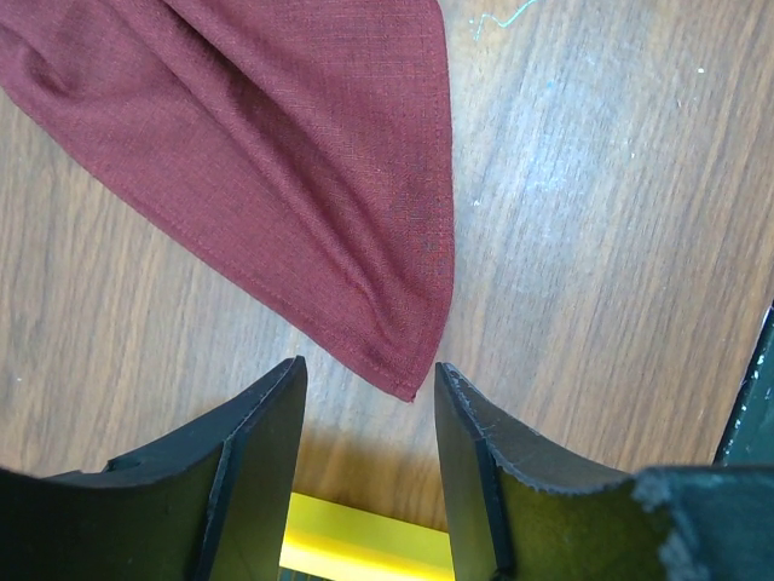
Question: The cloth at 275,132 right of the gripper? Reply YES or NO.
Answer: NO.

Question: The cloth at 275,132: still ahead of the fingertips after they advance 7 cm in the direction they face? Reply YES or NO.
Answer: YES.

